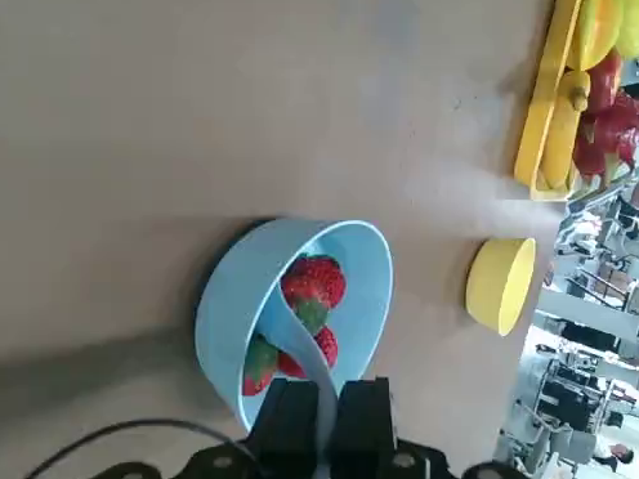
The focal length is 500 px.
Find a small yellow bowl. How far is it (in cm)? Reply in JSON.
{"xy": [500, 276], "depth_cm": 53.0}
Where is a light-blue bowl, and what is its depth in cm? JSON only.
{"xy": [247, 273], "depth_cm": 21.6}
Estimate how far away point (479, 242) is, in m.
0.569
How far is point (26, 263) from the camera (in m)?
0.169
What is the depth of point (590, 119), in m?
0.653
